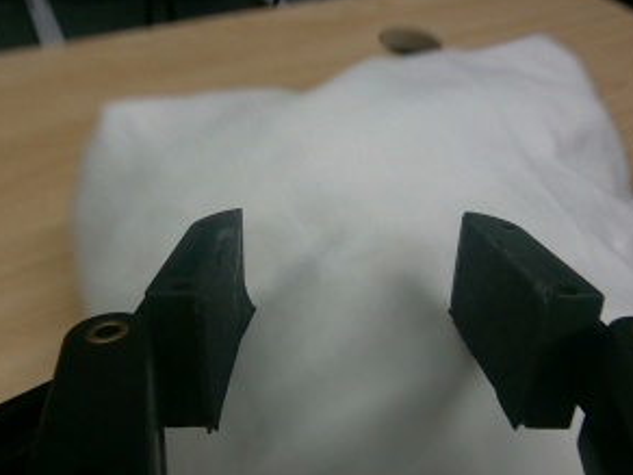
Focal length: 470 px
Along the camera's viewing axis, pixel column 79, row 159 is 24.7cm out.
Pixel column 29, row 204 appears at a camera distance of 22.3cm.
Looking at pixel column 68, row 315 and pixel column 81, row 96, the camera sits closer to pixel column 68, row 315.
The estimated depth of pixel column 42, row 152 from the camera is 24.8cm.
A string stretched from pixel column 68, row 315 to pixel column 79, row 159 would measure 9.8cm.
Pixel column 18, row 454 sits 6.0cm from the camera.
